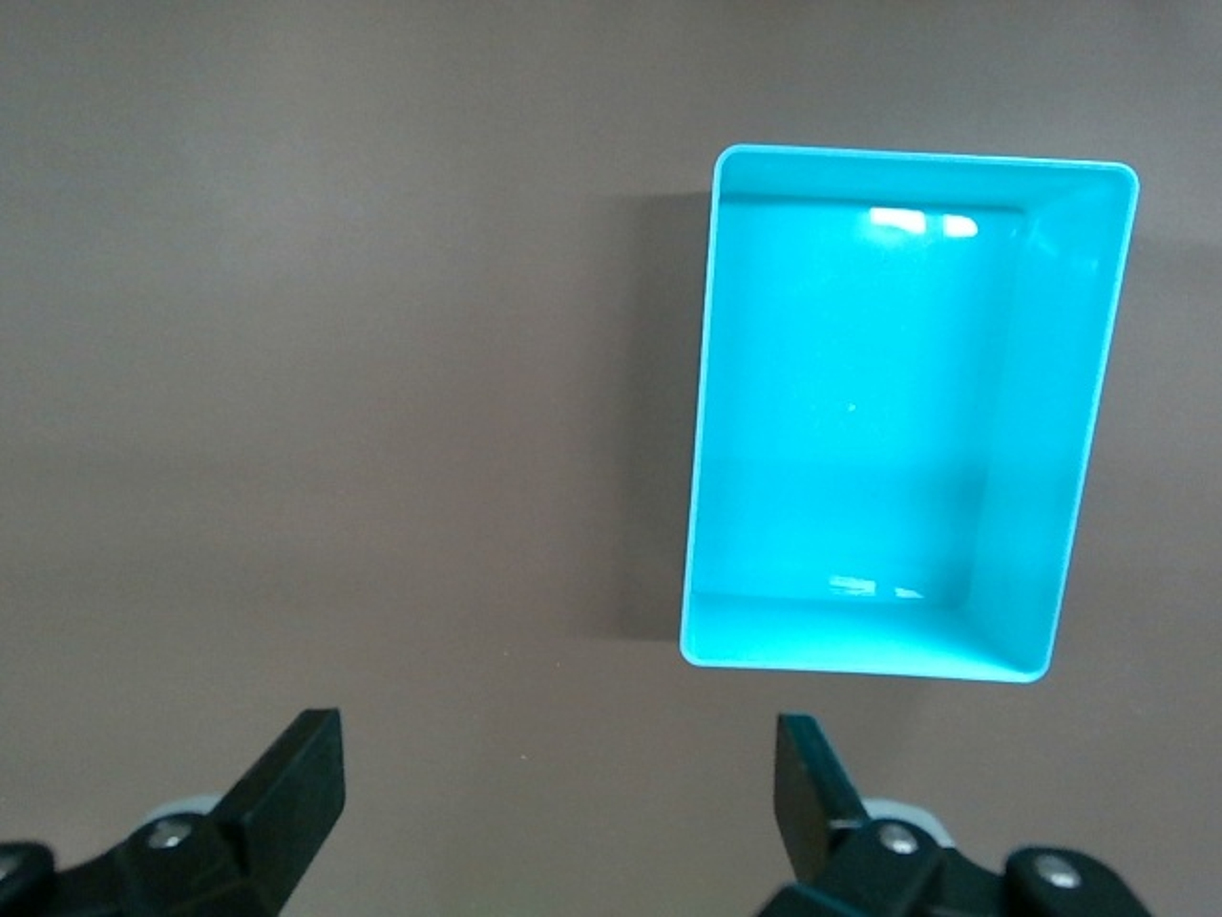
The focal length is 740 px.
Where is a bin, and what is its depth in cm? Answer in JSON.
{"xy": [898, 411], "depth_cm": 54.4}
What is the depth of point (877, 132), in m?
0.505
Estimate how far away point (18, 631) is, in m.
0.602
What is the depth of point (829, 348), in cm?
53.7
